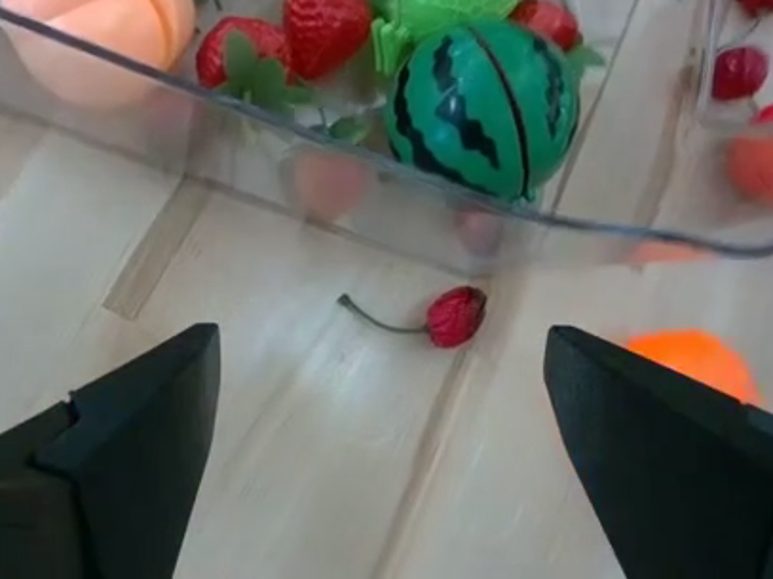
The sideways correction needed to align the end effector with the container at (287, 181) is 1.0 in left.
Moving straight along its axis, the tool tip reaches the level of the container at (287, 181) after 4.6 in.
